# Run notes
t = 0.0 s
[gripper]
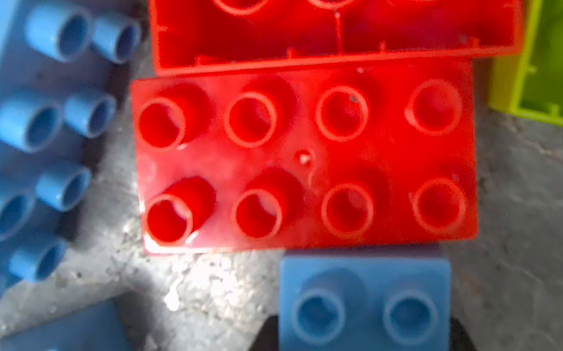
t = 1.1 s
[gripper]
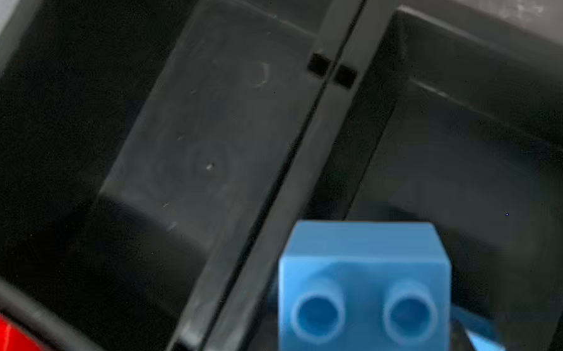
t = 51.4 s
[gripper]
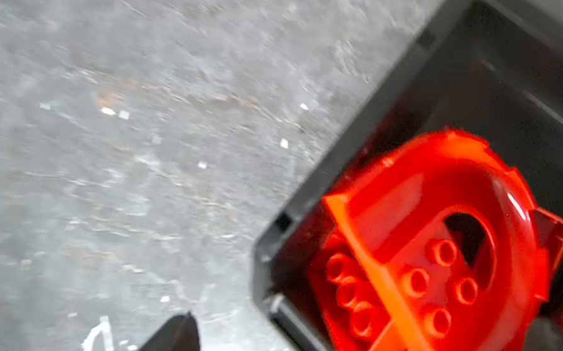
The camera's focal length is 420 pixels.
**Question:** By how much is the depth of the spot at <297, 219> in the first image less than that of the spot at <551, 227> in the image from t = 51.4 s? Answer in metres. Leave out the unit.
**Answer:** 0.093

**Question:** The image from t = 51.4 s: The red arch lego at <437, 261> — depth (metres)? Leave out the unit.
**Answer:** 0.162

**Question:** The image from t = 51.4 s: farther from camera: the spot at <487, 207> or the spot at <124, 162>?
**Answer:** spot at <124, 162>

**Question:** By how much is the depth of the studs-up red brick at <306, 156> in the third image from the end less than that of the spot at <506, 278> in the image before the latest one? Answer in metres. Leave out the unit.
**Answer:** 0.095

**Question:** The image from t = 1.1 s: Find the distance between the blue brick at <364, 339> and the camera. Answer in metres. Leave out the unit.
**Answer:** 0.083

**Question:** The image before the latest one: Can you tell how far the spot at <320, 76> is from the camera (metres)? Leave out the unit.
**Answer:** 0.128

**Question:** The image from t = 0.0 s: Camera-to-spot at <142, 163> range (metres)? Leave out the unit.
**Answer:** 0.086

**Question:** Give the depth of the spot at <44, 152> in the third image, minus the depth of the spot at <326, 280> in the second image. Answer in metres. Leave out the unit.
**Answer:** 0.265

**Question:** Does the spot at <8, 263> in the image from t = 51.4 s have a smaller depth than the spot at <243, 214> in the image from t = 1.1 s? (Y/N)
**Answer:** N.

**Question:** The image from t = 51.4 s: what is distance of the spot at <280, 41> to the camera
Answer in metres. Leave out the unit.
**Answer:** 0.270

